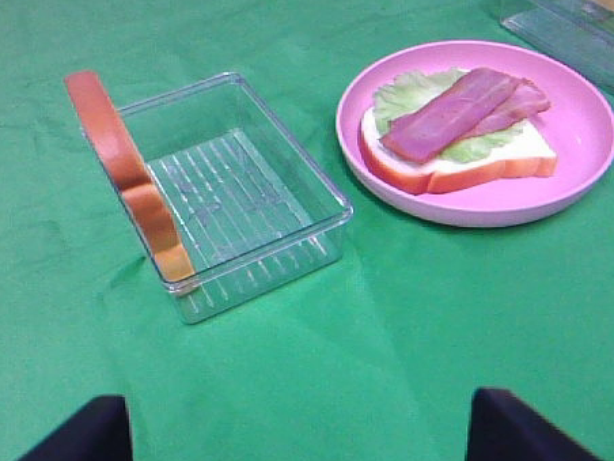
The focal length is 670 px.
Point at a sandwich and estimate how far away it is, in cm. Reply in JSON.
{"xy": [451, 129], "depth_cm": 50.0}
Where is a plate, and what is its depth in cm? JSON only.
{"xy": [580, 128], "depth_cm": 53.0}
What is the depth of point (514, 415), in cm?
10.5
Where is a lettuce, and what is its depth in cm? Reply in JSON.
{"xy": [412, 89], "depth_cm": 55.4}
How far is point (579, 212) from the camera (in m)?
0.49
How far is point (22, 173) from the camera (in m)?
0.55
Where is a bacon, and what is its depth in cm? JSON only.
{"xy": [417, 135], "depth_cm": 50.1}
